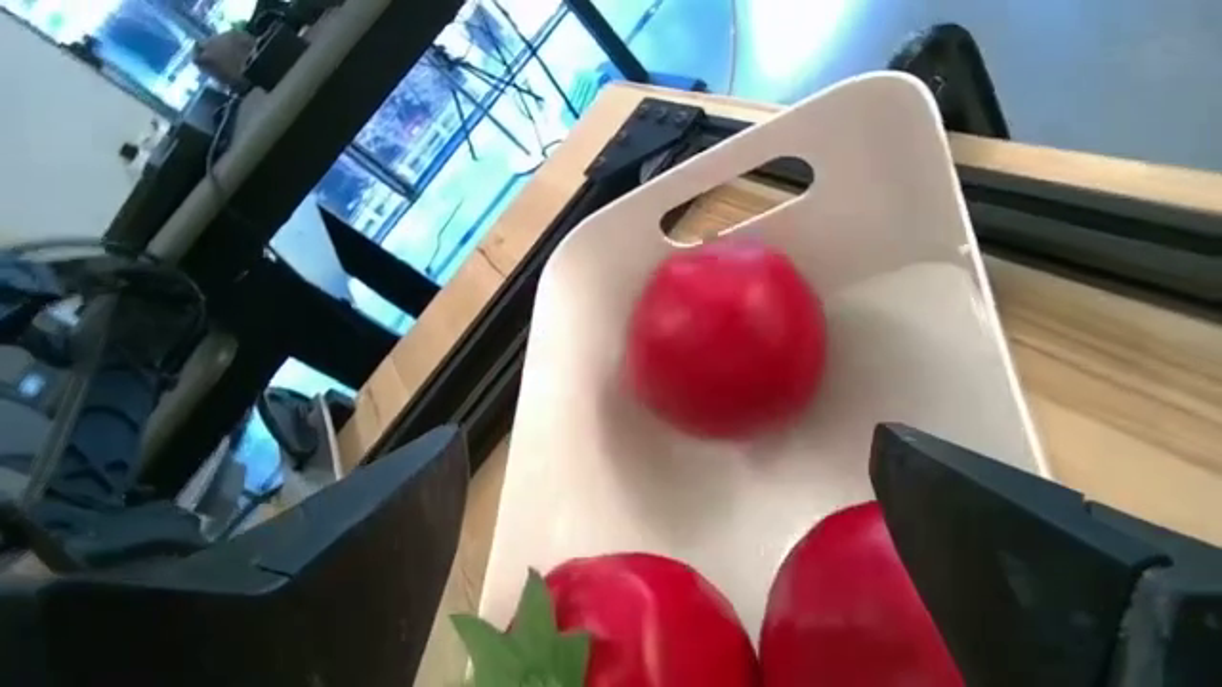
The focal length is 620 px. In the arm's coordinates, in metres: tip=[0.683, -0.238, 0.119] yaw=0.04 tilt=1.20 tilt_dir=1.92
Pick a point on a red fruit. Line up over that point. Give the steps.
Red fruit: at (850, 636)
Going straight down, the gripper lands at: (797, 533)
Gap right in the picture ≈ 0.008 m
Gap up in the picture ≈ -0.024 m
Picture right, in the arm's axes = (cos(yaw), sin(yaw)) = (cos(0.04), sin(0.04)) = (0.999, 0.040)
Picture up, in the arm's axes = (-sin(yaw), cos(yaw)) = (-0.040, 0.999)
Move = gap right × picture right + gap up × picture up = 0.008 × (0.999, 0.040) + (-0.024) × (-0.040, 0.999) = (0.009, -0.024) m
Target = tip + move = (0.683, -0.238) + (0.009, -0.024) = (0.692, -0.262) m
Distance to move = √(0.009² + (-0.024)²) = 0.026 m
Already lined up (within 0.02 m)? 0.026 ≥ 0.02, so no
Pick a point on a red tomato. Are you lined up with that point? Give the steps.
Red tomato: at (728, 325)
Going straight down, the gripper lands at: (797, 533)
Gap right in the picture ≈ -0.009 m
Gap up in the picture ≈ 0.068 m
Picture right, in the arm's axes = (cos(yaw), sin(yaw)) = (cos(0.04), sin(0.04)) = (0.999, 0.040)
Picture up, in the arm's axes = (-sin(yaw), cos(yaw)) = (-0.040, 0.999)
Move = gap right × picture right + gap up × picture up = -0.009 × (0.999, 0.040) + 0.068 × (-0.040, 0.999) = (-0.012, 0.068) m
Target = tip + move = (0.683, -0.238) + (-0.012, 0.068) = (0.671, -0.170) m
Distance to move = √((-0.012)² + 0.068²) = 0.069 m
Lined up (within 0.02 m)? 0.069 ≥ 0.02, so no
